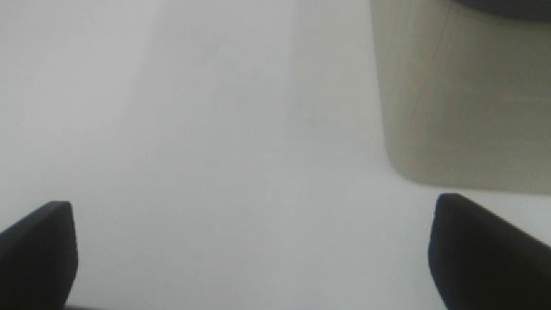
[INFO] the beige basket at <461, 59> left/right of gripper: Right.
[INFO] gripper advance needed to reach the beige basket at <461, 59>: 16 cm.
